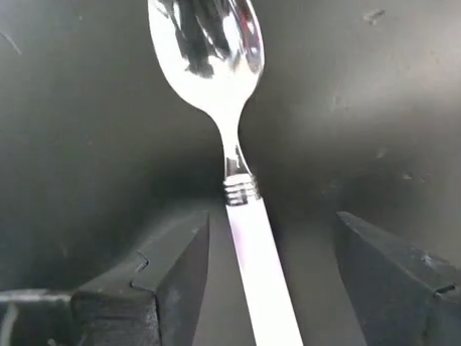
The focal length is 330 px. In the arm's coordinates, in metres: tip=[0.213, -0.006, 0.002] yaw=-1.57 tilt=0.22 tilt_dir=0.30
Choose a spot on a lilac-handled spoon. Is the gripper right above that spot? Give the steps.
Lilac-handled spoon: pixel (223, 135)
Going straight down, the gripper lands at: (272, 221)
Offset right in the image ~ -0.017 m
Offset up in the image ~ 0.029 m
Image right, in the arm's axes = (cos(yaw), sin(yaw)) = (cos(-1.57), sin(-1.57)) = (0.001, -1.000)
Image up, in the arm's axes = (-sin(yaw), cos(yaw)) = (1.000, 0.001)
Move = offset right * image right + offset up * image up = -0.017 * (0.001, -1.000) + 0.029 * (1.000, 0.001) = (0.029, 0.017) m
New position = tip + move = (0.213, -0.006) + (0.029, 0.017) = (0.242, 0.011) m
Distance to move = sqrt(0.029**2 + 0.017**2) = 0.034 m
Lined up (within 0.02 m)? 0.034 >= 0.02, so no
